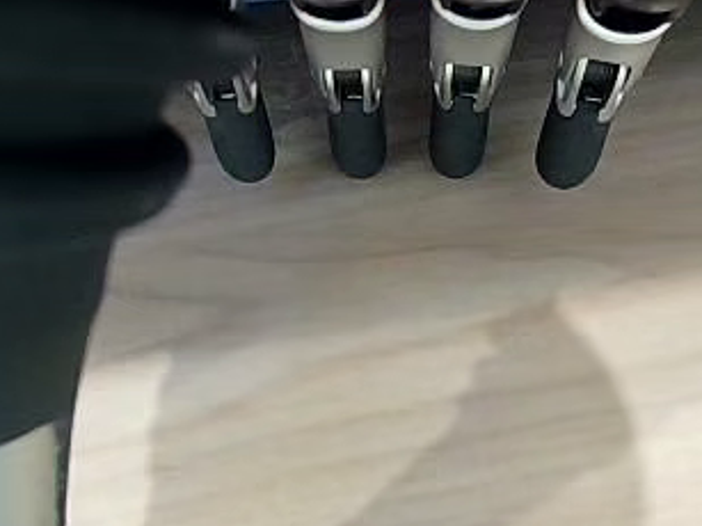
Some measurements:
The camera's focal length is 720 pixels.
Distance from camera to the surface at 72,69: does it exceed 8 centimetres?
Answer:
no
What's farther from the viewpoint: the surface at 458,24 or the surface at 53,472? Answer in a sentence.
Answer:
The surface at 458,24 sits farther back.
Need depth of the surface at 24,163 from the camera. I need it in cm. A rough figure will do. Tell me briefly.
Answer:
5 centimetres from the camera.
